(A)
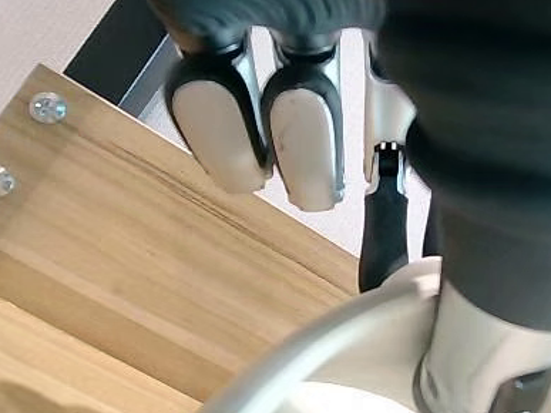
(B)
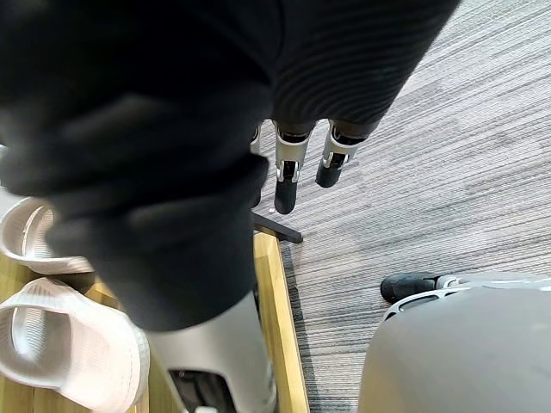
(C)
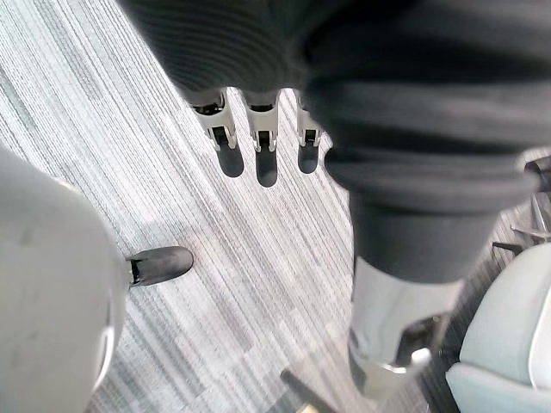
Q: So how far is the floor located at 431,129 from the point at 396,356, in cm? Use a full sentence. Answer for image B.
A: Between the floor located at 431,129 and the point at 396,356, the distance is 59.2 centimeters.
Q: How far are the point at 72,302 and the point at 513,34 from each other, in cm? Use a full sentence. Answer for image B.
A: As the crow flies, the point at 72,302 to the point at 513,34 is 85.0 centimeters.
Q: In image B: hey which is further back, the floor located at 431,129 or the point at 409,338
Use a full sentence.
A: Of the pair the floor located at 431,129 and the point at 409,338, the one farther out is the floor located at 431,129.
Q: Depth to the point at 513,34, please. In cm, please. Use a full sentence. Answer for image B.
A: The estimated depth of the point at 513,34 from the camera is 49.5 centimeters.
